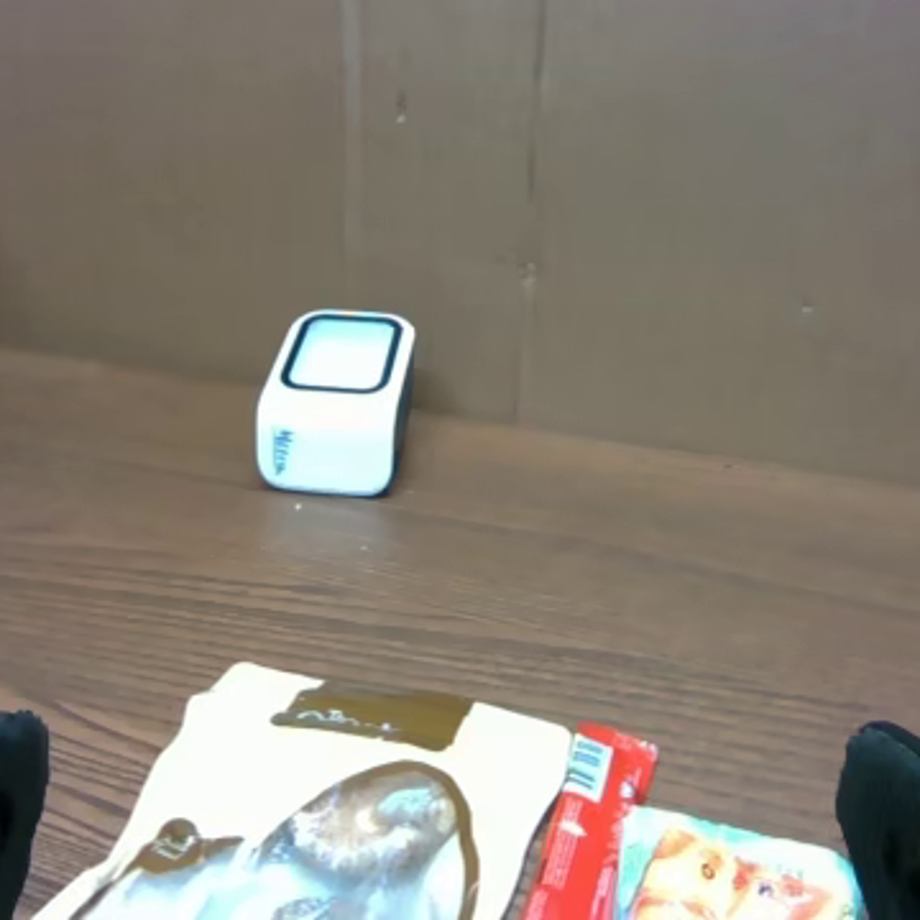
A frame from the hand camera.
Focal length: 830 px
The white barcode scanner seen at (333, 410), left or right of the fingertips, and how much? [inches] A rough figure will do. left 3
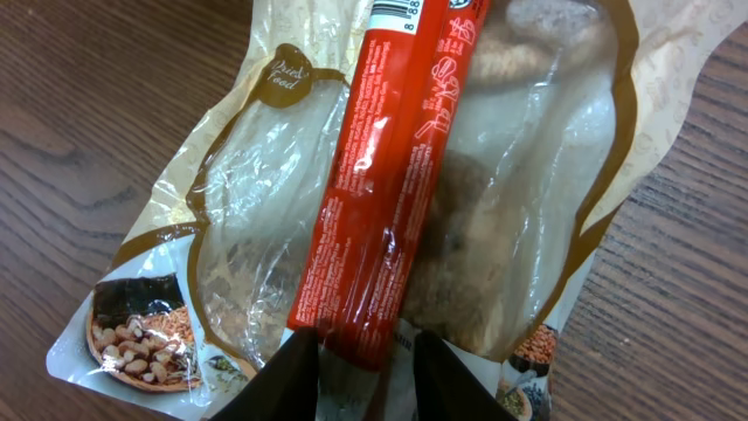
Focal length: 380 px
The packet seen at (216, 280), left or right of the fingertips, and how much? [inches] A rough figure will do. left 2
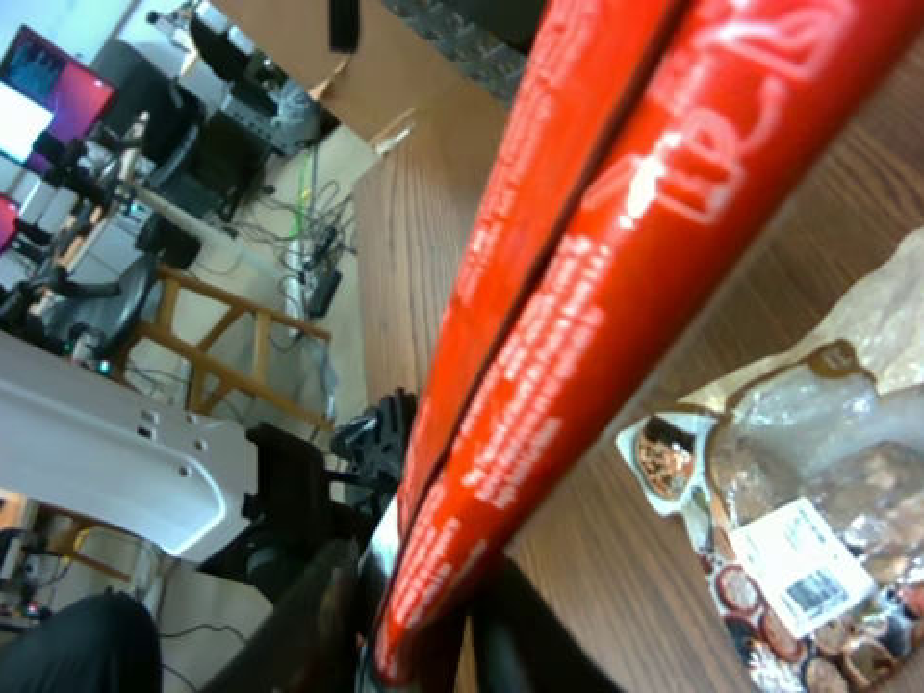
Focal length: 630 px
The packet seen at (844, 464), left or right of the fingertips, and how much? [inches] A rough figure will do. right 7
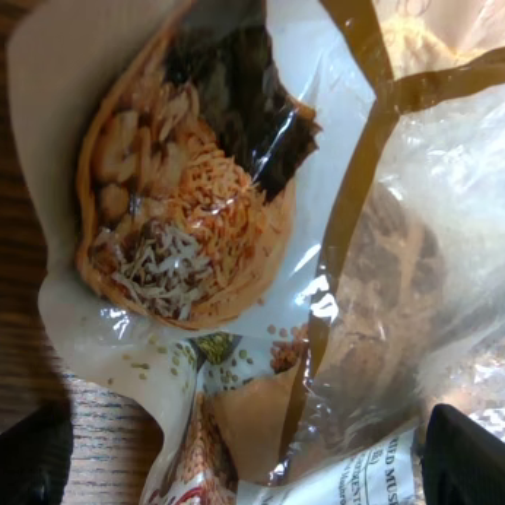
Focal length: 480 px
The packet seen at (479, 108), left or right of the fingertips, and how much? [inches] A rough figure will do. right 2
